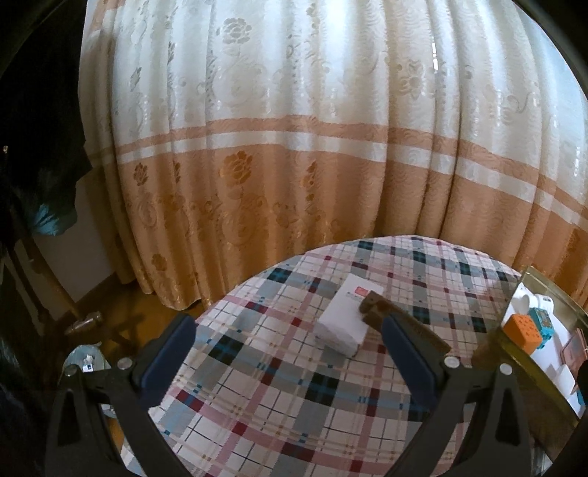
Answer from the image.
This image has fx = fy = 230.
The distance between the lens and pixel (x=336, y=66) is 13.2 inches.
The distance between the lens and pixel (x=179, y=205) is 22.6 inches.
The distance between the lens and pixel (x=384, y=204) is 15.6 inches.
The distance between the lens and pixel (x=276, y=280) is 9.5 inches.
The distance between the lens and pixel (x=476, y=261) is 10.4 inches.
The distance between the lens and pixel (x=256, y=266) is 25.1 inches.
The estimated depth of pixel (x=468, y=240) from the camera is 12.7 inches.
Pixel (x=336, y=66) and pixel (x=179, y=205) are 20.9 inches apart.
